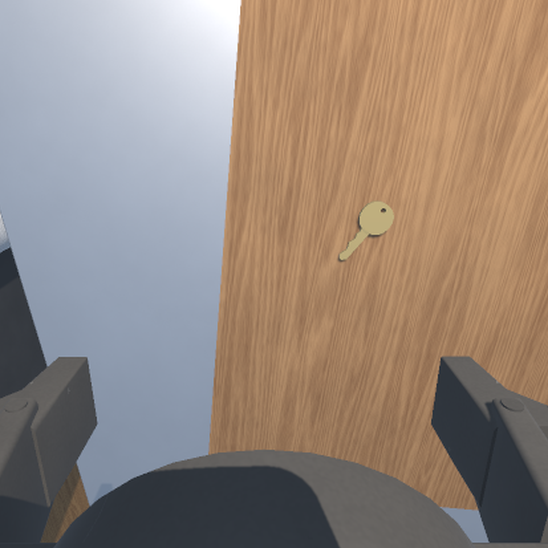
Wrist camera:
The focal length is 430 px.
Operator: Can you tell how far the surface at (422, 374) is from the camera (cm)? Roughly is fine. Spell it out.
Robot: Thirty-nine centimetres
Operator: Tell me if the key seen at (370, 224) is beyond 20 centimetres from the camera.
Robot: Yes
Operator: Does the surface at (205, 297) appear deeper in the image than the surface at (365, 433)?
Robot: No
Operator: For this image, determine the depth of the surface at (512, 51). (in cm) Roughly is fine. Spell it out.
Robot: Thirty centimetres
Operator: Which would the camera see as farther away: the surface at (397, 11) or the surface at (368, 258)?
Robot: The surface at (368, 258)
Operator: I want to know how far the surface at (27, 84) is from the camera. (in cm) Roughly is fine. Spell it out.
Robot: Thirty centimetres
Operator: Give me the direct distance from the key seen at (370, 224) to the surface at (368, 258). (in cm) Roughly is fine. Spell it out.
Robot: Three centimetres
